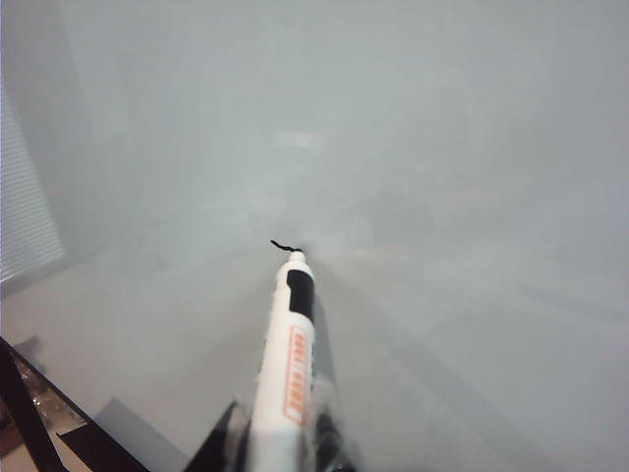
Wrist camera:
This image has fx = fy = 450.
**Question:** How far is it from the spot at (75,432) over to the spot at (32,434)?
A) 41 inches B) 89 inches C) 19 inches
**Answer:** C)

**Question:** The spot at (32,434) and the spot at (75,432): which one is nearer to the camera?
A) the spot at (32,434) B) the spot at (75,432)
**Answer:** B)

